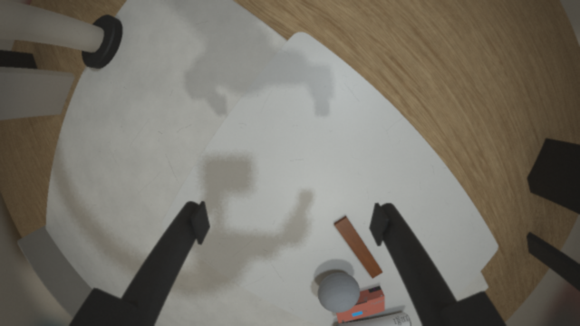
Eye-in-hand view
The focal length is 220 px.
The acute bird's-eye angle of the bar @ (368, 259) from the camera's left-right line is 55 deg.
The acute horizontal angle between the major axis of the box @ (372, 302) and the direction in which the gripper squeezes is 15 deg.
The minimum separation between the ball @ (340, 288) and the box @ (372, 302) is 0.5 inches.
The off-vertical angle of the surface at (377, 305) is 90 deg.
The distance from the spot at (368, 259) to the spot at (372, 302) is 3.1 inches.
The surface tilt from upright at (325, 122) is 90 deg.
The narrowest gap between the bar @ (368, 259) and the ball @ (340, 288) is 0.9 inches.
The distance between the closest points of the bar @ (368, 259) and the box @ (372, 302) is 1.1 inches.
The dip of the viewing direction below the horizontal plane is 79 deg.
